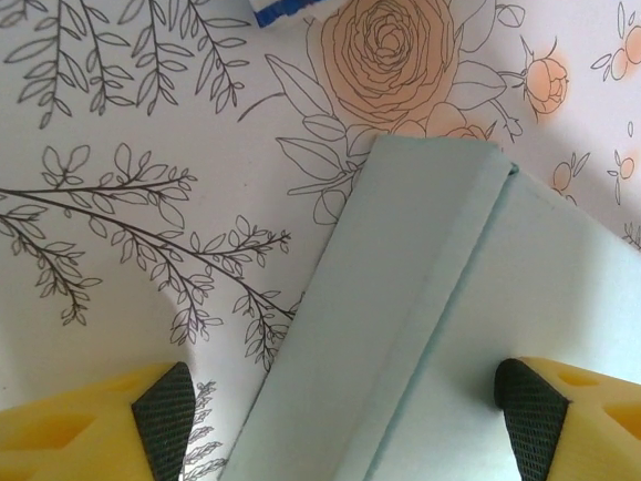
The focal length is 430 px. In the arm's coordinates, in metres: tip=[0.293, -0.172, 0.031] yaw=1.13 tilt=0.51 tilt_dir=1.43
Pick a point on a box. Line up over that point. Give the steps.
Box: pixel (459, 267)
Going straight down, the gripper lands at: (345, 381)
Offset right in the image ~ 0.015 m
Offset up in the image ~ 0.030 m
Image right, in the arm's axes = (cos(yaw), sin(yaw)) = (cos(1.13), sin(1.13)) = (0.427, 0.904)
Image up, in the arm's axes = (-sin(yaw), cos(yaw)) = (-0.904, 0.427)
Move = offset right * image right + offset up * image up = 0.015 * (0.427, 0.904) + 0.030 * (-0.904, 0.427) = (-0.021, 0.026) m
Goal = tip + move = (0.293, -0.172) + (-0.021, 0.026) = (0.272, -0.146) m
Distance to move = sqrt((-0.021)**2 + 0.026**2) = 0.033 m
Lined up already (within 0.02 m)? 0.033 >= 0.02, so no
